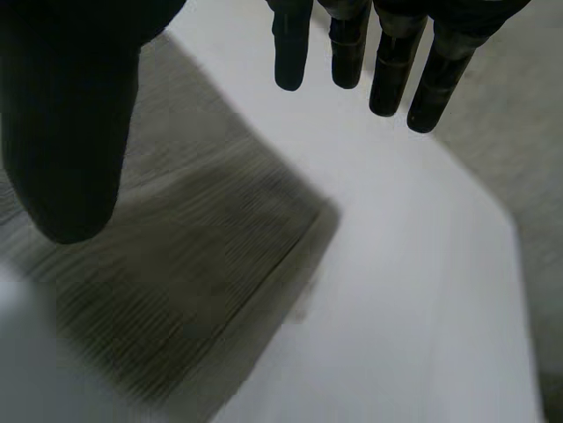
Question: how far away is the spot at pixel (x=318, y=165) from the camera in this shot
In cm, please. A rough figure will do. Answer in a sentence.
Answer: The distance between the lens and the spot at pixel (x=318, y=165) is 34 centimetres.

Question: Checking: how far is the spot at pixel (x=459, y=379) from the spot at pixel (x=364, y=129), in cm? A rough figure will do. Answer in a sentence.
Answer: distance from the spot at pixel (x=459, y=379) to the spot at pixel (x=364, y=129) is roughly 29 centimetres

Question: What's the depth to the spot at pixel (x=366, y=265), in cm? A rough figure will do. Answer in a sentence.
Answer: Measured from the camera, the spot at pixel (x=366, y=265) is 30 centimetres away.

